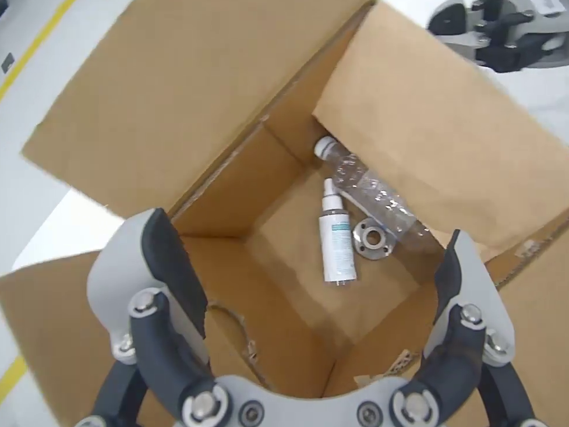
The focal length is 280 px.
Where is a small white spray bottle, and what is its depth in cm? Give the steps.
Pixel: (336, 240)
Edge pixels: (328, 177), (341, 283)
Span in the image = sqrt((341 - 328)**2 + (283 - 177)**2) = 107 px
Actual span ~ 13.5 cm
Distance = focal length * actual span / span in the image = 280 * 13.5 / 107 = 35.3 cm
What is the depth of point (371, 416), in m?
0.058
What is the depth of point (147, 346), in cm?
6.6
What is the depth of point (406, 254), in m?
0.361
